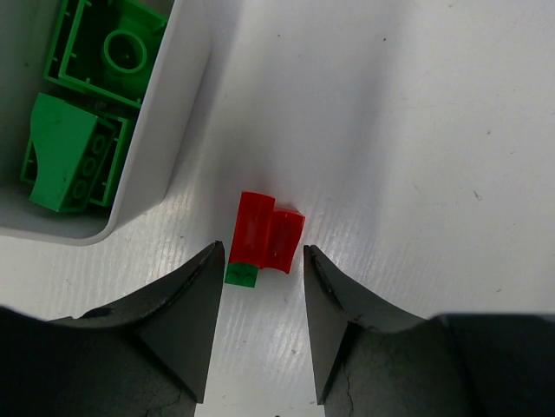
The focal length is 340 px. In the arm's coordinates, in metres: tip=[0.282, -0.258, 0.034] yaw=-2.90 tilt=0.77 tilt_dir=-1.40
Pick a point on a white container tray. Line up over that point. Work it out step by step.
White container tray: pixel (28, 23)
Spot straight below the gripper: (262, 246)
Gap right in the image ≈ -0.076 m
Gap up in the image ≈ 0.080 m
Image right, in the arm's axes = (cos(yaw), sin(yaw)) = (cos(-2.90), sin(-2.90)) = (-0.971, -0.239)
Image up, in the arm's axes = (-sin(yaw), cos(yaw)) = (0.239, -0.971)
Move = gap right × image right + gap up × image up = -0.076 × (-0.971, -0.239) + 0.080 × (0.239, -0.971) = (0.093, -0.060) m
Goal = tip + move = (0.282, -0.258) + (0.093, -0.060) = (0.375, -0.318) m
Length of the move = √(0.093² + (-0.060)²) = 0.111 m
Lined up before the move (within 0.02 m)? 0.111 ≥ 0.02, so no
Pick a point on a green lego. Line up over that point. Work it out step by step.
Green lego: pixel (107, 41)
Spot straight below the gripper: (262, 246)
Gap right in the image ≈ -0.052 m
Gap up in the image ≈ 0.075 m
Image right, in the arm's axes = (cos(yaw), sin(yaw)) = (cos(-2.90), sin(-2.90)) = (-0.971, -0.239)
Image up, in the arm's axes = (-sin(yaw), cos(yaw)) = (0.239, -0.971)
Move = gap right × image right + gap up × image up = -0.052 × (-0.971, -0.239) + 0.075 × (0.239, -0.971) = (0.068, -0.060) m
Goal = tip + move = (0.282, -0.258) + (0.068, -0.060) = (0.350, -0.318) m
Length of the move = √(0.068² + (-0.060)²) = 0.091 m
Lined up before the move (within 0.02 m)? 0.091 ≥ 0.02, so no
